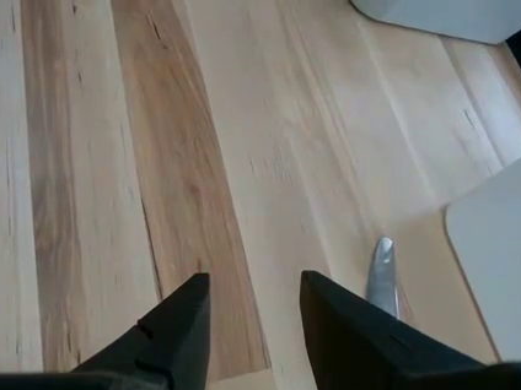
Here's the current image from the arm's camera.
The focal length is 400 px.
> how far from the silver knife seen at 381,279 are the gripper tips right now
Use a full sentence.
Right now, the silver knife seen at 381,279 is 128 mm from the gripper tips.
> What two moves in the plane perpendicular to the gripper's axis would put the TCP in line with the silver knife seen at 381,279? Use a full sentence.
It's 75 mm right and 47 mm down in the gripper's frame.
